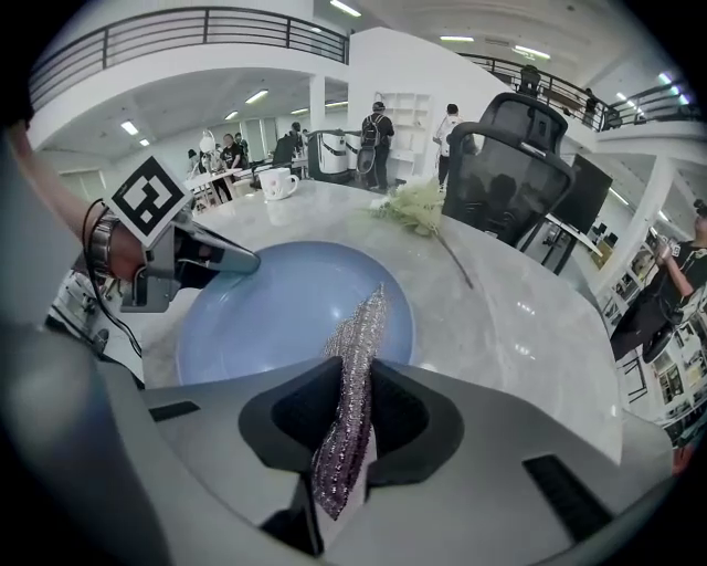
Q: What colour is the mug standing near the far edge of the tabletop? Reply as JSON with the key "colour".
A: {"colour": "white"}
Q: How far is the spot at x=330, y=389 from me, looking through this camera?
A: about 8.6 centimetres
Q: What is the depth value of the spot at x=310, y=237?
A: about 32.8 centimetres
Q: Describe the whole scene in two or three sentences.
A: A gripper holds a sparkly, tapering object over a pale, marble-look tabletop with a round dish, a mug and a sprig of pale flowers on it. Another device with a black-and-white marker reaches in from the left, beside a person's arm. Behind is a bright, open indoor space with people, an office chair, shelves and a railed upper level.
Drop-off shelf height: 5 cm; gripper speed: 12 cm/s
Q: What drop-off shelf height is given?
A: 5 cm
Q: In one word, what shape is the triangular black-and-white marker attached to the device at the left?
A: Square
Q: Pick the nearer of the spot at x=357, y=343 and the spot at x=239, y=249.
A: the spot at x=357, y=343
